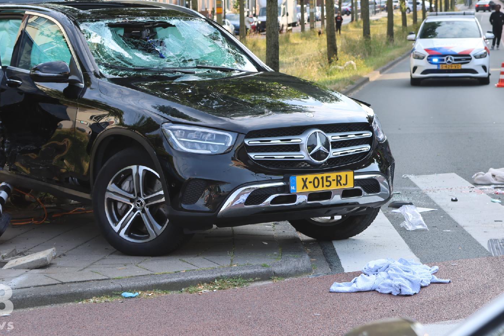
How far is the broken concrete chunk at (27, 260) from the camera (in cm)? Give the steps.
Edge pixels: (3, 268), (56, 253)
Physical size ~ 37.3 cm
Apparent size = sqrt((56 - 3)**2 + (268 - 253)**2) = 55 px
Focal length ~ 860 px
Distance from the camera = focal length * physical size / apparent size = 860 * 37.3 / 55 = 583.2 cm
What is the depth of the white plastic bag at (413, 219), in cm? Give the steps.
Edge pixels: (394, 209), (427, 229)
Physical size ~ 31.8 cm
Apparent size = sqrt((427 - 394)**2 + (229 - 209)**2) = 39 px
Distance from the camera = focal length * physical size / apparent size = 860 * 31.8 / 39 = 701.2 cm
